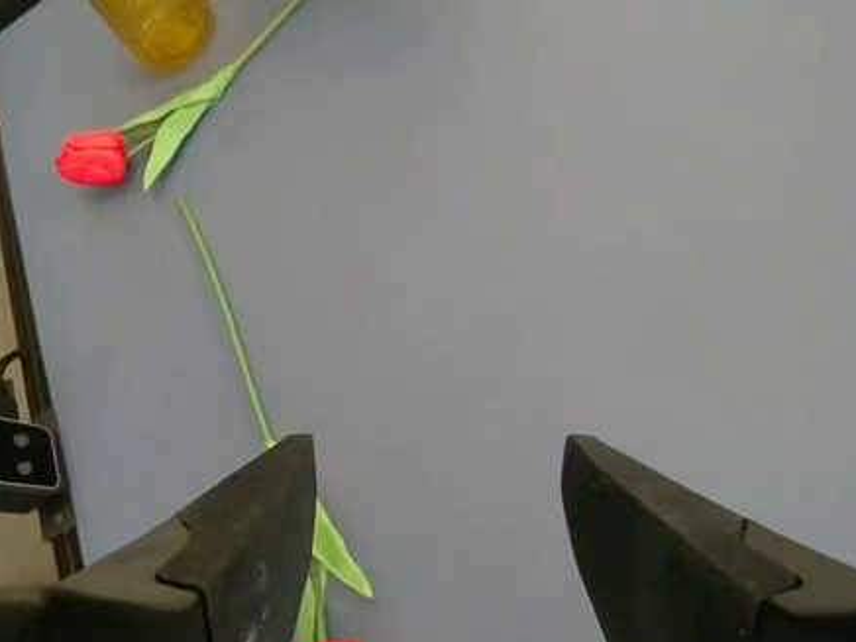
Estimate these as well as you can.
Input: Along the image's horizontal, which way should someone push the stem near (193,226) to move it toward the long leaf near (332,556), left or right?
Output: Right.
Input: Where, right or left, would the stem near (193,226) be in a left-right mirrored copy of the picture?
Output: Right.
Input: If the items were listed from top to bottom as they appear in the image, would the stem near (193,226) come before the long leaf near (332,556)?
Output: Yes.
